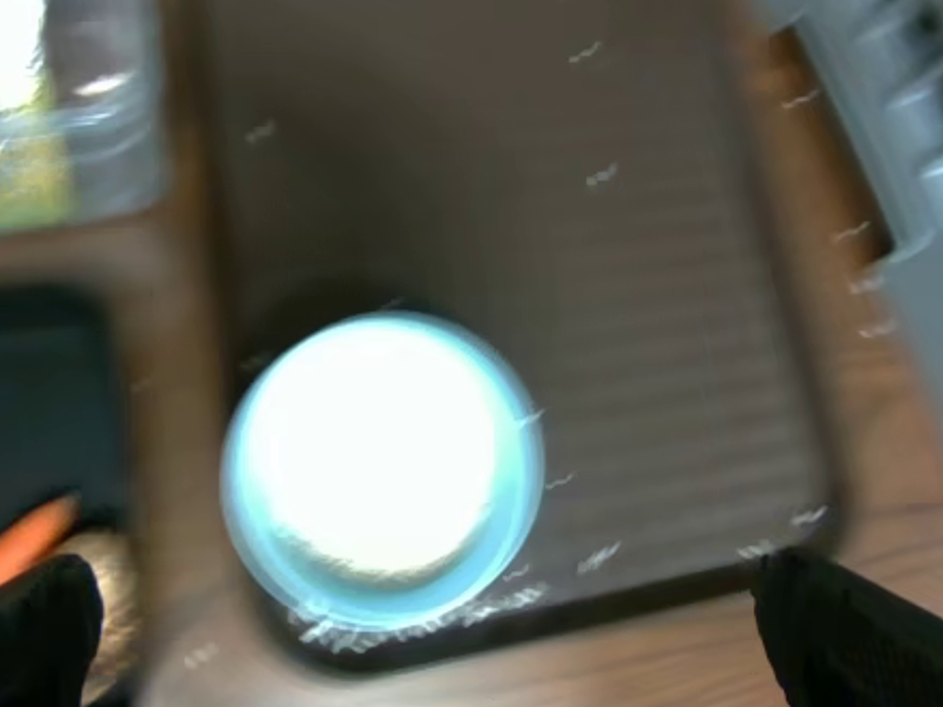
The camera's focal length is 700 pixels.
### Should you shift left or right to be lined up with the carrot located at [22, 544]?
Left

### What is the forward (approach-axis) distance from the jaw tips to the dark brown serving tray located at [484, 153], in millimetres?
About 300 mm

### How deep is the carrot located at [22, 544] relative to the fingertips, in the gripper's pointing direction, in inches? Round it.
About 5 in

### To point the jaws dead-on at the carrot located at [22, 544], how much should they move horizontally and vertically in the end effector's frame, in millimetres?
Left by 159 mm, down by 119 mm

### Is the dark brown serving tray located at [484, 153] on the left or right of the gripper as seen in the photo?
Right

